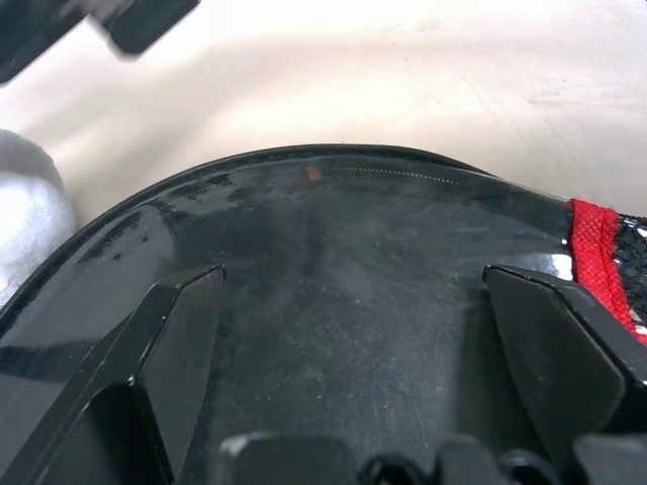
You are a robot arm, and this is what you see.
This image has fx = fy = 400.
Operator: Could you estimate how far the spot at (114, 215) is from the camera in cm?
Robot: 12.9
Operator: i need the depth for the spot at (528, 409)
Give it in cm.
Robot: 8.0
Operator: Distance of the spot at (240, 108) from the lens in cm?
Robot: 19.1
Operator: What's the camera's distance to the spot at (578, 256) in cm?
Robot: 10.5
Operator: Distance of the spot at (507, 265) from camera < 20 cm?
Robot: yes
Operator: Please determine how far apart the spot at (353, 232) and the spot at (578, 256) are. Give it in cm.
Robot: 6.1
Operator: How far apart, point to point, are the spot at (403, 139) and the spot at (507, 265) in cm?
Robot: 7.8
